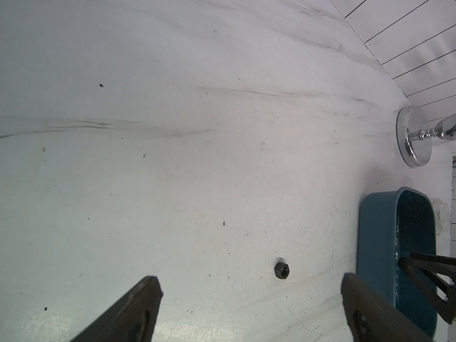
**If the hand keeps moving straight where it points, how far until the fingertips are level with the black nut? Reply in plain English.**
Approximately 114mm.

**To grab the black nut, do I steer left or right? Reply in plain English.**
Right, that's it.

